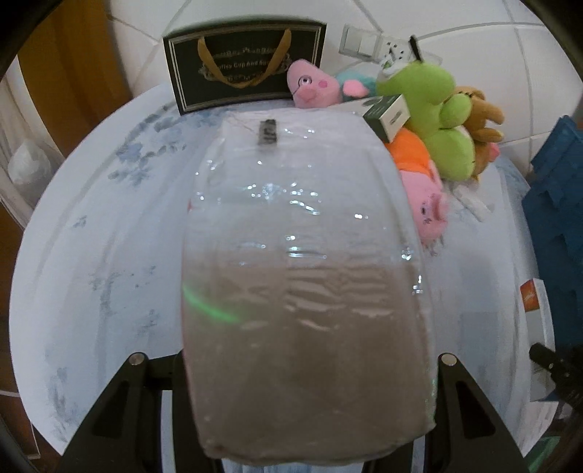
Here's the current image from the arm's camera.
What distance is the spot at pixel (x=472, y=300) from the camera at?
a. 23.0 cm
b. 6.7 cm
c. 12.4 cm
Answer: a
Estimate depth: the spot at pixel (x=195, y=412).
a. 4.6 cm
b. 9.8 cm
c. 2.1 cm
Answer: a
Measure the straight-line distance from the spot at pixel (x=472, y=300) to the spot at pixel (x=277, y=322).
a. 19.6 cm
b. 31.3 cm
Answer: b
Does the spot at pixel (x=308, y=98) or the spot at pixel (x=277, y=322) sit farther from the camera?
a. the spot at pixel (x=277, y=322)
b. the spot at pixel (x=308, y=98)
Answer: b
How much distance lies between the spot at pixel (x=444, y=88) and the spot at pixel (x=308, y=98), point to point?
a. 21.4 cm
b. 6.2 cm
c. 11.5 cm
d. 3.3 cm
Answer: a
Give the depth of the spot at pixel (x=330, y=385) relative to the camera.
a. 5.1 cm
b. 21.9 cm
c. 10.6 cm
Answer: a
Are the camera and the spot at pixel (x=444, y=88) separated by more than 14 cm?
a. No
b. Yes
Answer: b
